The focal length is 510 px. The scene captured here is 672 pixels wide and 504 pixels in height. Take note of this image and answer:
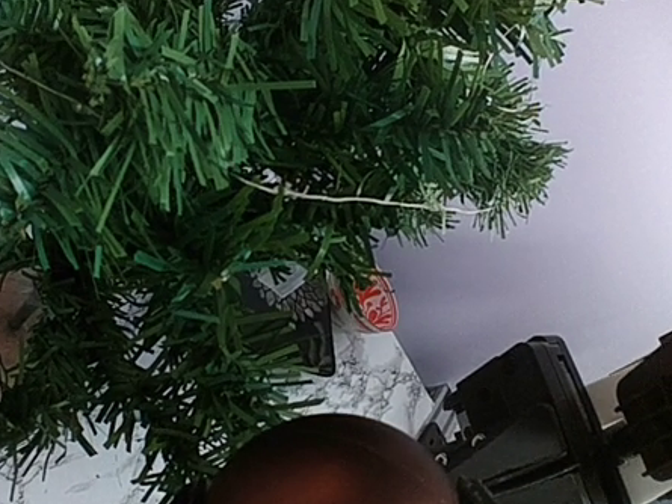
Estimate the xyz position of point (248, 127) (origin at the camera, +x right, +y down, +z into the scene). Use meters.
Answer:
(-0.021, -0.030, 0.120)

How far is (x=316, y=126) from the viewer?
0.449 feet

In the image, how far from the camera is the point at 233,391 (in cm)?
14.1

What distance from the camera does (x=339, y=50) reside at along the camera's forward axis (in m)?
0.121

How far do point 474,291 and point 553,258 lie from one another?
0.133 meters

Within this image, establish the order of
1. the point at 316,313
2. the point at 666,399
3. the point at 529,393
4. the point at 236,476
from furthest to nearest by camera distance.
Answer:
the point at 316,313, the point at 529,393, the point at 666,399, the point at 236,476

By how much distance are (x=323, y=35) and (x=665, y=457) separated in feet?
0.483

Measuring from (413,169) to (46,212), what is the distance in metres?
0.094

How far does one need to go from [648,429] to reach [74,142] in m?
0.163

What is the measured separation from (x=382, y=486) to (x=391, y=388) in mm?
624

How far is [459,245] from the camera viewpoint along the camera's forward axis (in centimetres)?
77.2

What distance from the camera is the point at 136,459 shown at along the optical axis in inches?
13.23

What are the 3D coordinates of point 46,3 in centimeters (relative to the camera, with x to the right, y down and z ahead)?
(-7.1, -6.0, 10.0)

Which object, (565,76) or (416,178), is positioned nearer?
(416,178)

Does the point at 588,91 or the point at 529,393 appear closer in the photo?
the point at 529,393

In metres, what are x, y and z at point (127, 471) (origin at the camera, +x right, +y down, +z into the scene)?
(-0.150, 0.160, 0.325)

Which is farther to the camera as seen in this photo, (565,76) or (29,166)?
(565,76)

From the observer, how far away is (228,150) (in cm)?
10.8

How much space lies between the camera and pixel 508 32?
0.391 ft

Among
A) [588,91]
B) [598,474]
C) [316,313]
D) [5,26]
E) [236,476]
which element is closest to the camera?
[236,476]

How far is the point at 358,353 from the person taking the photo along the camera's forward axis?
0.650m

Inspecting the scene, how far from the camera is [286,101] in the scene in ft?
0.443

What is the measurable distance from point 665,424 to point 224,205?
131 millimetres
